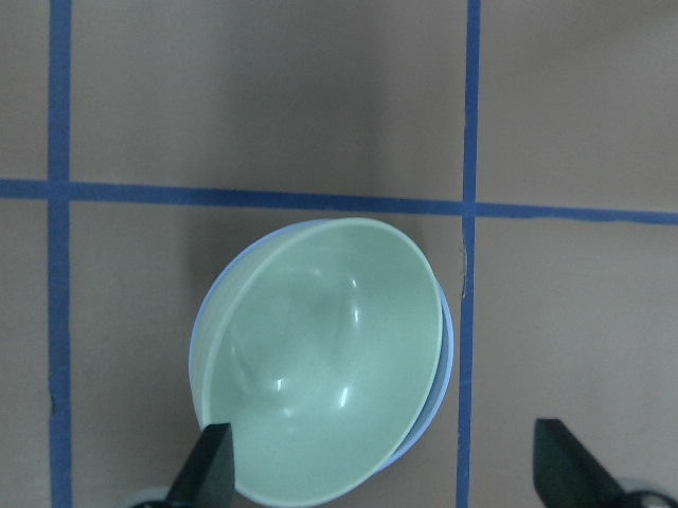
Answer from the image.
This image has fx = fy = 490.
Question: What's the approach-axis offset to the green bowl at pixel 316,338 from the fingertips?
Answer: The green bowl at pixel 316,338: 129 mm.

Question: Must the end effector translate rightward to align with the green bowl at pixel 316,338? Answer yes or no.
Answer: No.

